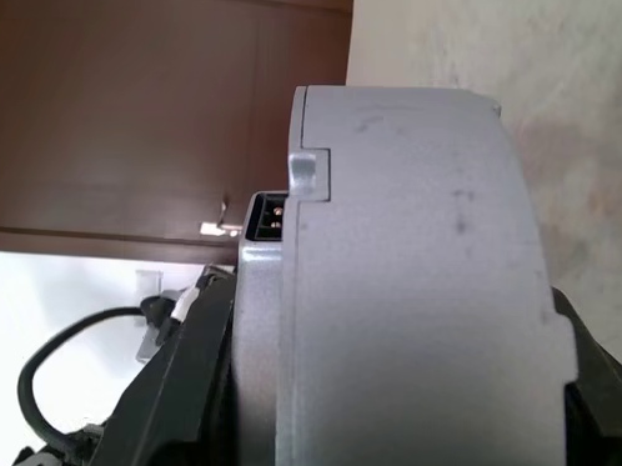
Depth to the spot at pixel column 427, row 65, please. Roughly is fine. 15 inches.
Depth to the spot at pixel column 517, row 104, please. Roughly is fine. 9 inches.
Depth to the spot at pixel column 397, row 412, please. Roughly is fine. 2 inches.
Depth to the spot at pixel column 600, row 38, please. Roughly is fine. 7 inches.
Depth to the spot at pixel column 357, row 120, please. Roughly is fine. 3 inches.
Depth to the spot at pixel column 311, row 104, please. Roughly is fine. 3 inches.
